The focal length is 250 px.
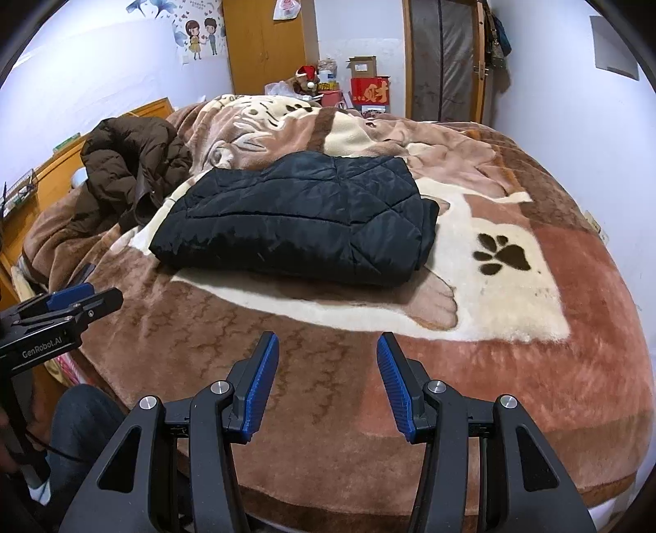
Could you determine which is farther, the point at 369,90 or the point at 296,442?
the point at 369,90

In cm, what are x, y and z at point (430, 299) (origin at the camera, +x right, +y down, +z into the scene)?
(15.6, 3.4, 35.4)

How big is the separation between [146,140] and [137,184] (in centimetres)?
16.1

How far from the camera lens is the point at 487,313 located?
0.317m

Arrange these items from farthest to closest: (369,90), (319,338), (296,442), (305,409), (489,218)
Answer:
(369,90)
(489,218)
(319,338)
(305,409)
(296,442)

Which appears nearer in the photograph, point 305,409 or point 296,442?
point 296,442

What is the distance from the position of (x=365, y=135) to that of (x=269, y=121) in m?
0.334

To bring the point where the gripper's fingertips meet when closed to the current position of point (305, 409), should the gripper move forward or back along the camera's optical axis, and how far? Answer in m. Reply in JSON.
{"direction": "forward", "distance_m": 0.122}

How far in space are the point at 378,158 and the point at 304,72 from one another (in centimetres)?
193.5

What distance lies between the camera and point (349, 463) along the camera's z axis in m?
0.202

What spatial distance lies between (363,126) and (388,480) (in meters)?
0.872

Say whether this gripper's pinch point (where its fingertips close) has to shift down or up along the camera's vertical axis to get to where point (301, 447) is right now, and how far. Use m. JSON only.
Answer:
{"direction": "down", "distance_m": 0.143}

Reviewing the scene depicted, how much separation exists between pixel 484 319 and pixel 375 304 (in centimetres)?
16.7

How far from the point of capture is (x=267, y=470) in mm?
200

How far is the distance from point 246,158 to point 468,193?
0.662 meters

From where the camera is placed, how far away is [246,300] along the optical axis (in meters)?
0.386

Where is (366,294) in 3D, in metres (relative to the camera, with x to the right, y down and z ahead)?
(0.059, 0.028, 0.371)

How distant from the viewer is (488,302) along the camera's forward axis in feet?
1.073

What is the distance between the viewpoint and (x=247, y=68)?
5.708 ft

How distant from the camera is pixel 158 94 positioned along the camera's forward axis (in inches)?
44.78

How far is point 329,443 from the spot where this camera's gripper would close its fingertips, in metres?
0.164

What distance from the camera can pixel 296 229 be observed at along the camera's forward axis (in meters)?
0.345

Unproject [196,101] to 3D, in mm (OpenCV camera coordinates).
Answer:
(-1096, -1473, 1536)

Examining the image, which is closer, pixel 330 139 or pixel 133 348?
pixel 133 348

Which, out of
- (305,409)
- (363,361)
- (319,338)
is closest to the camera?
(305,409)

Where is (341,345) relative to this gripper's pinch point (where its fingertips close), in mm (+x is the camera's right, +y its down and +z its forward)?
(19, 51, 185)

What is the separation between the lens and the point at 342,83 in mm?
2136
